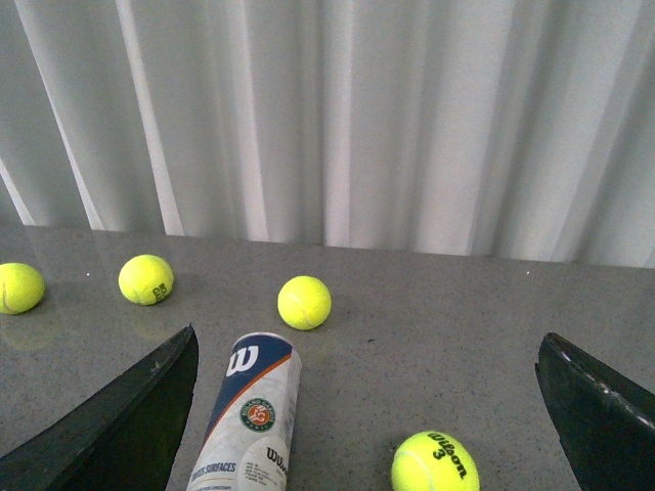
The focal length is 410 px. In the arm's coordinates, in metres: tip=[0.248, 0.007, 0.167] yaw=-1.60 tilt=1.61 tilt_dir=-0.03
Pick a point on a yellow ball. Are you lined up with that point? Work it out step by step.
Yellow ball: at (431, 460)
Going straight down, the gripper lands: below the image
Gap right in the image ≈ 0.066 m
Gap up in the image ≈ 0.124 m
Image right, in the arm's axes = (cos(yaw), sin(yaw)) = (cos(-1.60), sin(-1.60)) = (-0.029, -1.000)
Image up, in the arm's axes = (-sin(yaw), cos(yaw)) = (1.000, -0.029)
Move = gap right × image right + gap up × image up = 0.066 × (-0.029, -1.000) + 0.124 × (1.000, -0.029) = (0.122, -0.070) m
New position = tip + move = (0.248, 0.007) + (0.122, -0.070) = (0.370, -0.063) m
Distance to move = √(0.122² + (-0.070)²) = 0.141 m
Lined up (within 0.02 m)? 0.141 ≥ 0.02, so no
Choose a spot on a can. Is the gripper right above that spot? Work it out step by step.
Can: at (244, 454)
Going straight down, the gripper lands: below the image
Gap right in the image ≈ -0.079 m
Gap up in the image ≈ 0.125 m
Image right, in the arm's axes = (cos(yaw), sin(yaw)) = (cos(-1.60), sin(-1.60)) = (-0.029, -1.000)
Image up, in the arm's axes = (-sin(yaw), cos(yaw)) = (1.000, -0.029)
Move = gap right × image right + gap up × image up = -0.079 × (-0.029, -1.000) + 0.125 × (1.000, -0.029) = (0.127, 0.075) m
New position = tip + move = (0.248, 0.007) + (0.127, 0.075) = (0.375, 0.082) m
Distance to move = √(0.127² + 0.075²) = 0.147 m
Lined up (within 0.02 m)? 0.147 ≥ 0.02, so no
